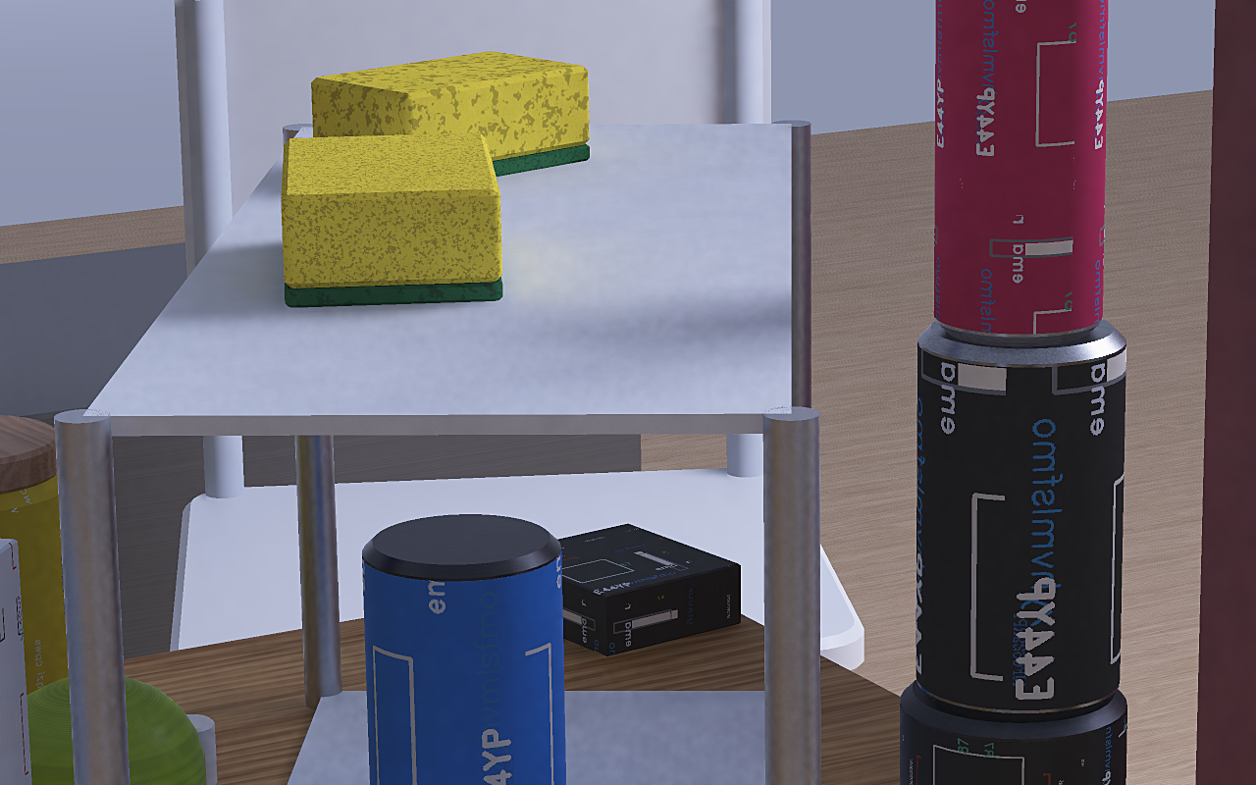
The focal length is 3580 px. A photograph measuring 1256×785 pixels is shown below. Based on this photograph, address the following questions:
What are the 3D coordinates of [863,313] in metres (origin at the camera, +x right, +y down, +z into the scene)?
(0.340, -0.114, 5.170)

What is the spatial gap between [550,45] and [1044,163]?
1.46 meters

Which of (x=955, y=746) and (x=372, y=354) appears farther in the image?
(x=955, y=746)

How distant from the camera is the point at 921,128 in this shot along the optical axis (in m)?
6.65

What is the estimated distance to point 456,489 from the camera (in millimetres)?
2595

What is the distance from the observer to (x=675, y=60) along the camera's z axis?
2.55 m

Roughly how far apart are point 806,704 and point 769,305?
0.536 ft

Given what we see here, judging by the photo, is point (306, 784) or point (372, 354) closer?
point (372, 354)

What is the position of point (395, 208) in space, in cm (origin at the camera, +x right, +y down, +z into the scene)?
(-7.2, -5.7, 111.8)

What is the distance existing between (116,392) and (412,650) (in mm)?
306

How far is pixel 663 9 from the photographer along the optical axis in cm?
253.7

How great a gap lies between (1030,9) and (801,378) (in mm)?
388

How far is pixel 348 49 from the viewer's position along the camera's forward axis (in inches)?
99.32

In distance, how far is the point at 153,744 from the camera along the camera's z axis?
1285mm

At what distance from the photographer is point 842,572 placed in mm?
3942

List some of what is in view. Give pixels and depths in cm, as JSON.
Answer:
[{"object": "can", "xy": [1020, 524], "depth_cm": 112.2}, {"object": "sponge", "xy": [391, 221], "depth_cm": 111.9}]

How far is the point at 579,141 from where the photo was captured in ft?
4.45

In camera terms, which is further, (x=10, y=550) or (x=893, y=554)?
(x=893, y=554)
